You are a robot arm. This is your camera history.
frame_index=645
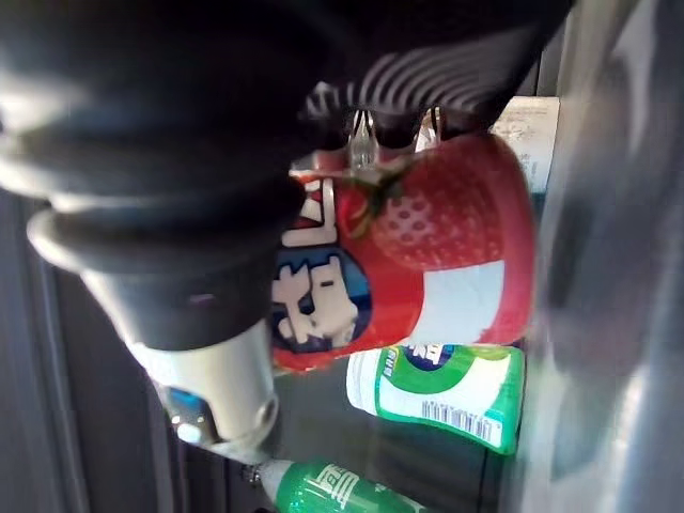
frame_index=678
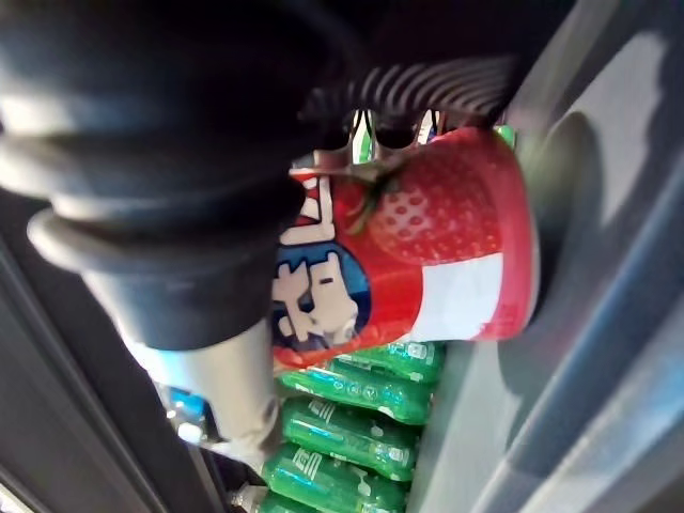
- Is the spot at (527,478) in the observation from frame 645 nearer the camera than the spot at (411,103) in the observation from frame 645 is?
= nope
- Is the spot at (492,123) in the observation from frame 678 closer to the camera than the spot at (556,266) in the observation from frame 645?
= yep
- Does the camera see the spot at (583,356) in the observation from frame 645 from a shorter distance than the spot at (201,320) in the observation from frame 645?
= nope
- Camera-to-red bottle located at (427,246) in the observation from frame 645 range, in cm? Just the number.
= 8.8
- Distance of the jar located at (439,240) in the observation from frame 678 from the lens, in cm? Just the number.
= 8.6
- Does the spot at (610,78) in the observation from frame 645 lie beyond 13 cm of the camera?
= nope
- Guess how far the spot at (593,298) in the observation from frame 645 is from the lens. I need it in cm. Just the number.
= 8.0
